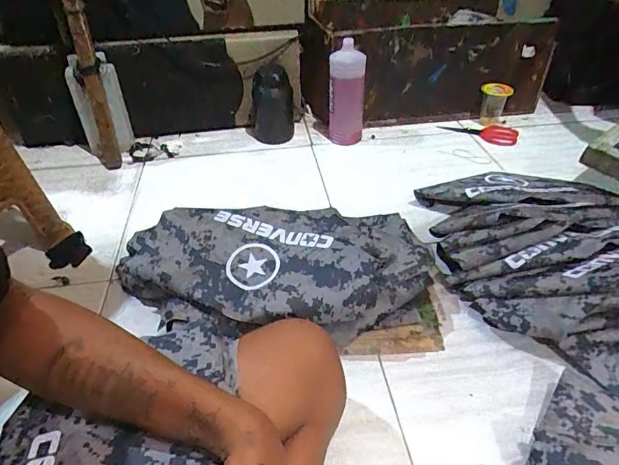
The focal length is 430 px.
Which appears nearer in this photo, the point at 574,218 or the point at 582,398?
the point at 582,398

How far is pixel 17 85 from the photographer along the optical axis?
1060 mm

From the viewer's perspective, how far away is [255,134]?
1.169 metres

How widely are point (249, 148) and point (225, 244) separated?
1.656ft

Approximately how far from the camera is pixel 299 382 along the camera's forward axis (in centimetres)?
40.9

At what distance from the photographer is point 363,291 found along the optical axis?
574mm

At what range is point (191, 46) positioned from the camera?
1.053 meters

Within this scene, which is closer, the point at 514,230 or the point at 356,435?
the point at 356,435

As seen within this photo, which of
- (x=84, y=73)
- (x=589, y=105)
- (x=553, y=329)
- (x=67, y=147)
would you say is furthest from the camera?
(x=589, y=105)

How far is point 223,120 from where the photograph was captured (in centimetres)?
120.3

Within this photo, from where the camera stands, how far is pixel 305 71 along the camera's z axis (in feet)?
3.794

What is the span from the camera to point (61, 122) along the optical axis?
1.070 metres

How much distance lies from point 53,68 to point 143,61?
0.202 metres

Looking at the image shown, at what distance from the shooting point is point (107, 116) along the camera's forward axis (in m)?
1.016

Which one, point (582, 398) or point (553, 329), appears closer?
point (582, 398)

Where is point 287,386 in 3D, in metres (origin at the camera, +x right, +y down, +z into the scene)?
(-0.020, 0.143, 0.406)

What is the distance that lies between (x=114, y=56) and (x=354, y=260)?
0.915m

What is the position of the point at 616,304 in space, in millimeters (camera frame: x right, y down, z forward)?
(390, 92, 553)

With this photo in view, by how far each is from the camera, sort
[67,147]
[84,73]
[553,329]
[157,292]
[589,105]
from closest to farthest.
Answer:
[553,329], [157,292], [84,73], [67,147], [589,105]

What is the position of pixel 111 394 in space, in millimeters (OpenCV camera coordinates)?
(-164, 134, 361)

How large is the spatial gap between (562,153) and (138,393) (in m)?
1.032

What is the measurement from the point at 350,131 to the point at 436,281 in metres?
0.497

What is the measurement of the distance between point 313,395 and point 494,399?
0.279 m
